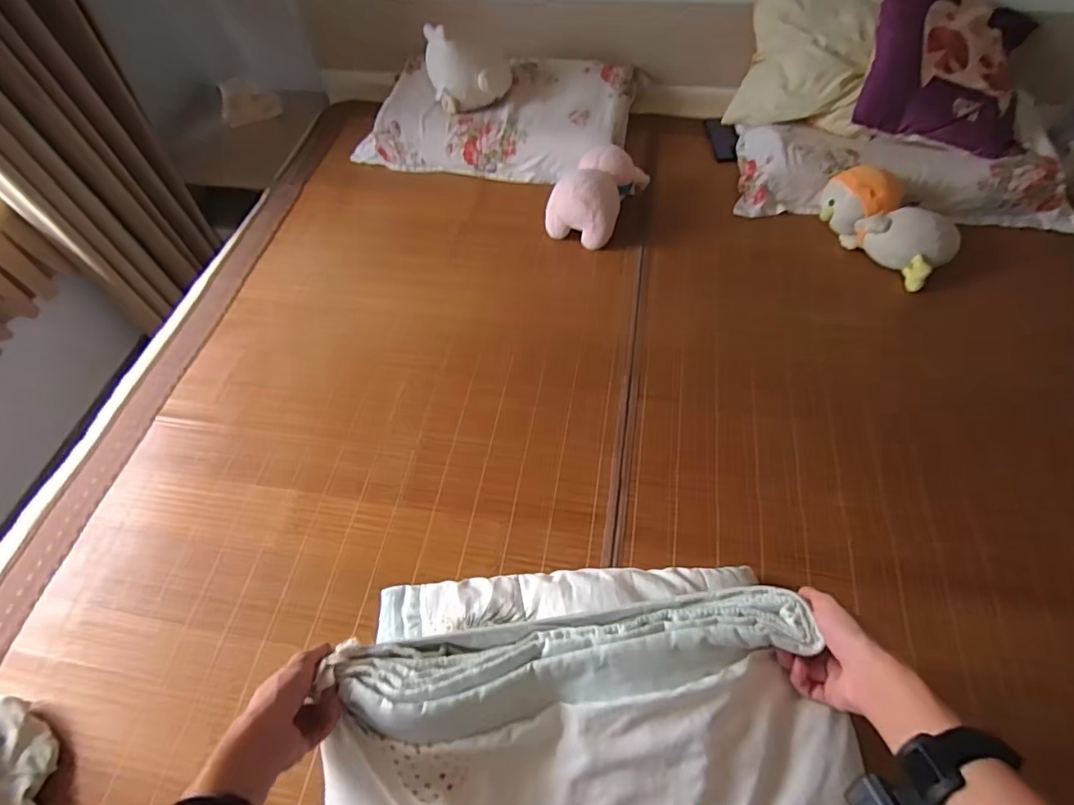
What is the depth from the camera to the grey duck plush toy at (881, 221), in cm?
101.9
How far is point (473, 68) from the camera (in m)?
1.117
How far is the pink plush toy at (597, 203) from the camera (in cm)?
108.2
